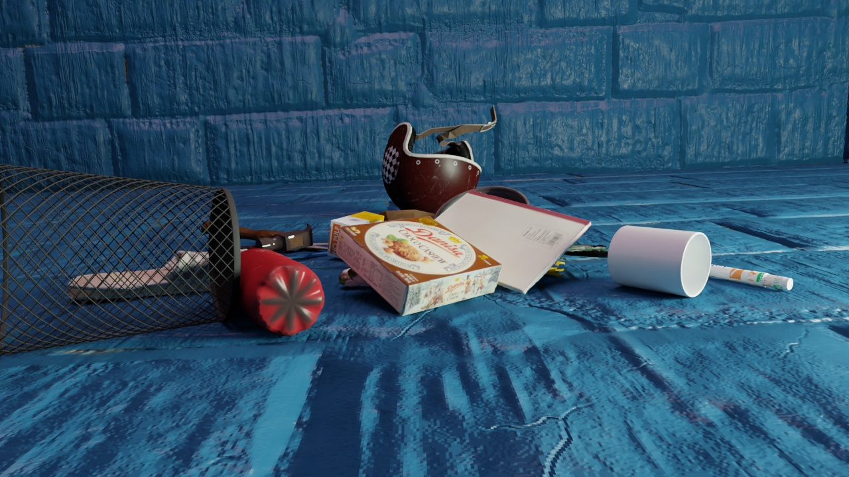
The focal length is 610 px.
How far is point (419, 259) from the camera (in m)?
0.714
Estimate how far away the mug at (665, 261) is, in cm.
72.7
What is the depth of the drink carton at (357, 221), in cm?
101.4
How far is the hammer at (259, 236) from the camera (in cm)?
108.4
